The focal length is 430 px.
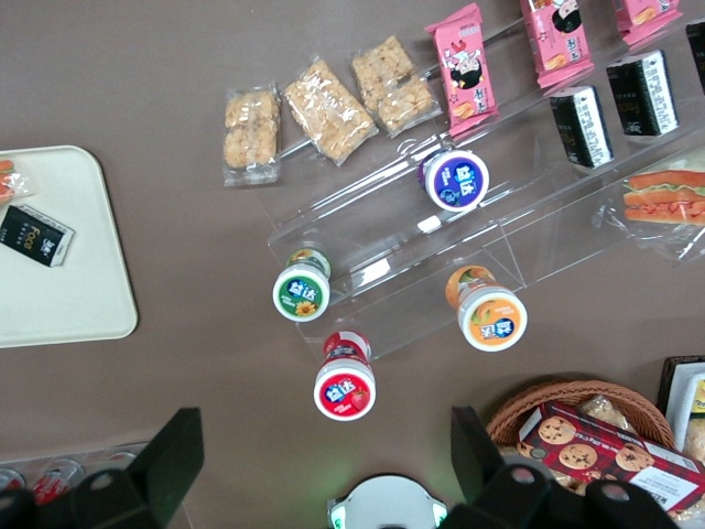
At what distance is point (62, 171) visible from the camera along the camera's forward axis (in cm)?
54.2

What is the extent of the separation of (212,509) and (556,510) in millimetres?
757

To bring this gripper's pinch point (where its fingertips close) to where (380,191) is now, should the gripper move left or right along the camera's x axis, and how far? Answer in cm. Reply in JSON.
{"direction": "right", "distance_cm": 4.0}

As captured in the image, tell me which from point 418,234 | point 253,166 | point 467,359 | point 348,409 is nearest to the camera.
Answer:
point 348,409

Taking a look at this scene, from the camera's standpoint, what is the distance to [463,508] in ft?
0.258

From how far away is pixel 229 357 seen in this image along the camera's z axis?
0.619 meters

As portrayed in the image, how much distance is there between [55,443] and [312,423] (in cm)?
40.7

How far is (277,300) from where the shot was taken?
41.3 cm

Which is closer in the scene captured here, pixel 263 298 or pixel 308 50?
pixel 308 50

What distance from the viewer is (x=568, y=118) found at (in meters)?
0.409

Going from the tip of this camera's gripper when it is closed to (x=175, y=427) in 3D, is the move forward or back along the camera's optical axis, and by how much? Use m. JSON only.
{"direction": "back", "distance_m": 0.031}

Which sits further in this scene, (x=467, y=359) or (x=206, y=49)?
(x=467, y=359)

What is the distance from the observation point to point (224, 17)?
495 millimetres

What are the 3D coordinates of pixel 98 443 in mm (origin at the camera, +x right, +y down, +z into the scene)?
(-407, 281, 661)

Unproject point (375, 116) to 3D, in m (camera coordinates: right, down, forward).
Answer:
(0.021, -0.175, 0.497)

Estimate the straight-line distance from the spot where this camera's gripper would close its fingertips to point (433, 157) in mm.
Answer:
334

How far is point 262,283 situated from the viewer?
1.930 ft

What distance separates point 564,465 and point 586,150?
423mm

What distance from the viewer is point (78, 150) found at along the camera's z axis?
53.2 centimetres

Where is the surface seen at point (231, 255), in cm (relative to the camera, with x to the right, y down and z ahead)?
(-17.1, -1.4, 57.7)

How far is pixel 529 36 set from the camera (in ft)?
1.515

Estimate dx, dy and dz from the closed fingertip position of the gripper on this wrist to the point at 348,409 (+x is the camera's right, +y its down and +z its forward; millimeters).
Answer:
(2, 75, 221)

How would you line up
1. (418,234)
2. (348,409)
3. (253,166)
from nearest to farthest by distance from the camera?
(348,409)
(253,166)
(418,234)

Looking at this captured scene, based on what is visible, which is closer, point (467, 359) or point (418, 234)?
point (418, 234)

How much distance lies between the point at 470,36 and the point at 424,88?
0.222 feet

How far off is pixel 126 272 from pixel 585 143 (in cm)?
57.9

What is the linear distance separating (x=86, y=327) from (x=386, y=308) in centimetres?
42.9
